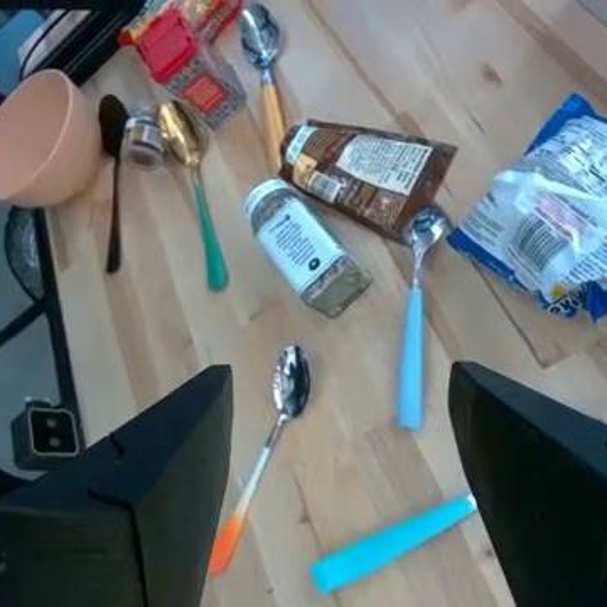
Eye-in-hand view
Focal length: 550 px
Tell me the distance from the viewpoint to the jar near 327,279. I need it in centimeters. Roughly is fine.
36
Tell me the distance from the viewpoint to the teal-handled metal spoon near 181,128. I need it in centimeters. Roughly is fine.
51
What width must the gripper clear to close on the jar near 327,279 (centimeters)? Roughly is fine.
4
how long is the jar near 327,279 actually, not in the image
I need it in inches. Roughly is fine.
4
